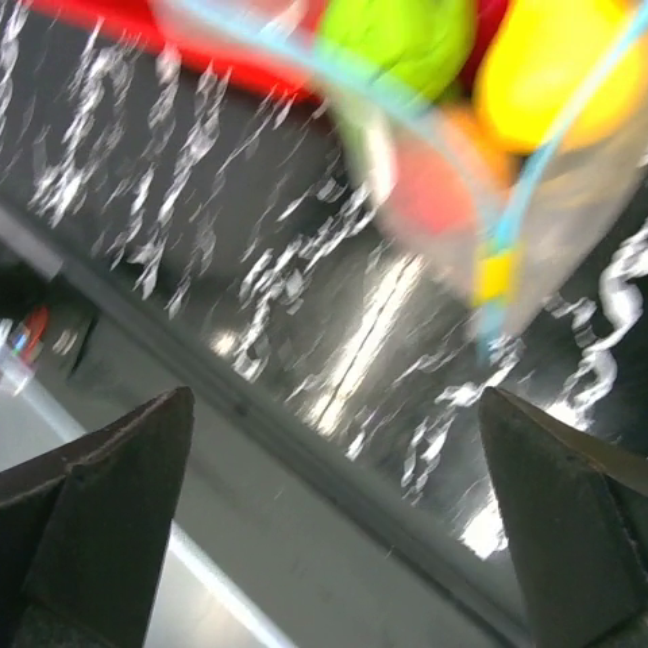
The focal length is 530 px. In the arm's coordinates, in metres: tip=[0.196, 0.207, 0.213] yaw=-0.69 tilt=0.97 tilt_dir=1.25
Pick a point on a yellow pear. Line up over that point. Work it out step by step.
Yellow pear: at (550, 41)
Where the gripper would land: (492, 360)
Offset right in the image: about 0.047 m
Offset up in the image: about 0.138 m
Image right, in the arm's axes = (cos(yaw), sin(yaw)) = (cos(-0.69), sin(-0.69)) = (0.771, -0.637)
Image up, in the arm's axes = (-sin(yaw), cos(yaw)) = (0.637, 0.771)
Move = offset right * image right + offset up * image up = 0.047 * (0.771, -0.637) + 0.138 * (0.637, 0.771) = (0.124, 0.076) m
Target = tip + move = (0.196, 0.207) + (0.124, 0.076) = (0.320, 0.283) m
Distance to move = sqrt(0.124^2 + 0.076^2) = 0.145 m
Lined up already (within 0.02 m)? 0.145 >= 0.02, so no
